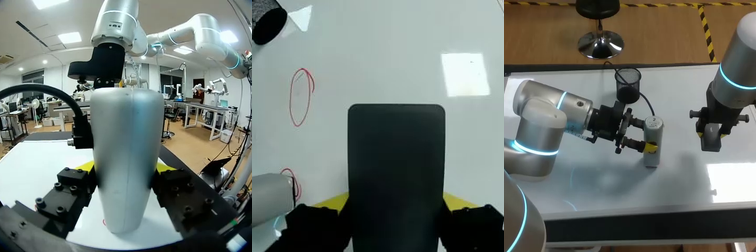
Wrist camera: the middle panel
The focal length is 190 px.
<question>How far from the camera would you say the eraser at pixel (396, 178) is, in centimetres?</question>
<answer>9.3 cm</answer>
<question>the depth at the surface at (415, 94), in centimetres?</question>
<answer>21.8 cm</answer>
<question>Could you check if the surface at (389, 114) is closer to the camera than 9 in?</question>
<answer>yes</answer>
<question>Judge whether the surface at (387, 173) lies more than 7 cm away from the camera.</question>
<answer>yes</answer>
